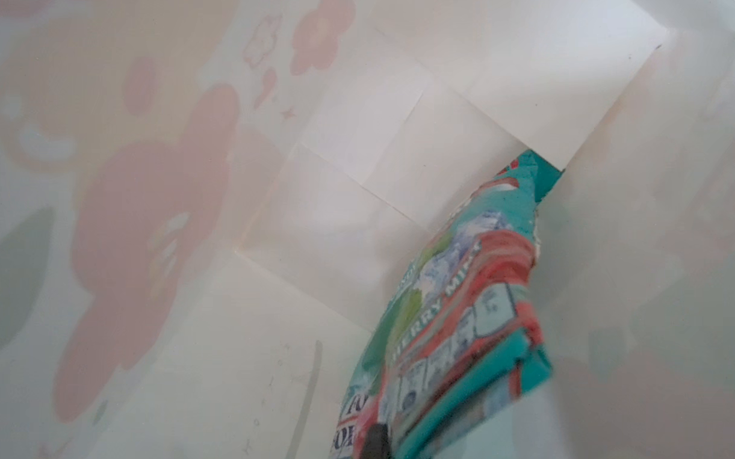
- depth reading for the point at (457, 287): 11 cm.
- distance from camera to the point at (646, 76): 17 cm.
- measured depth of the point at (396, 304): 15 cm.
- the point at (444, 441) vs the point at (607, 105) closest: The point at (444, 441).
